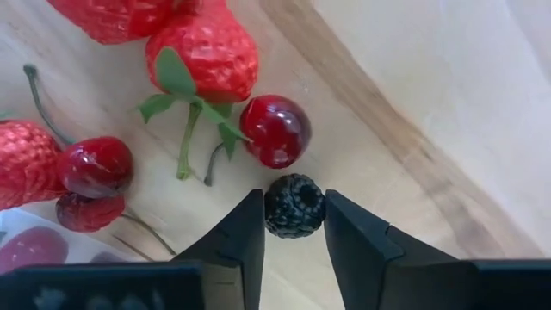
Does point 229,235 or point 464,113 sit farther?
point 464,113

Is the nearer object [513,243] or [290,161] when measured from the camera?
[290,161]

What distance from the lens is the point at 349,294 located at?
8.1 centimetres

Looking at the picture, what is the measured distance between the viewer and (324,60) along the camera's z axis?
9.6 centimetres

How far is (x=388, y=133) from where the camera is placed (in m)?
0.107

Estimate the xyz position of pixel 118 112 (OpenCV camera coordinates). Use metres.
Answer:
(-0.060, -0.017, 0.106)

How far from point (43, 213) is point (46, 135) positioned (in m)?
0.047

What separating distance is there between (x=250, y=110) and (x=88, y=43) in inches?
2.44

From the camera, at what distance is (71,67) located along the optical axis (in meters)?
0.099

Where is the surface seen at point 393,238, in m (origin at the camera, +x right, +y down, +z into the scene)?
(0.029, 0.020, 0.068)

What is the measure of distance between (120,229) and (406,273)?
0.414 ft

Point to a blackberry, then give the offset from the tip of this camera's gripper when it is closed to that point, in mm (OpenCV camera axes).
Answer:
(294,207), offset (-3, 0, -7)

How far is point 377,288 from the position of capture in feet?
0.215

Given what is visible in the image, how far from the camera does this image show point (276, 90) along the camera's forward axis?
10.0cm

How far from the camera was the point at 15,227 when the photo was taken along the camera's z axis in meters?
0.134

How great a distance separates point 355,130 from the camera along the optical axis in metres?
0.107

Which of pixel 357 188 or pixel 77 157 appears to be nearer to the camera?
pixel 77 157

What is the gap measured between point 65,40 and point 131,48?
2.3cm
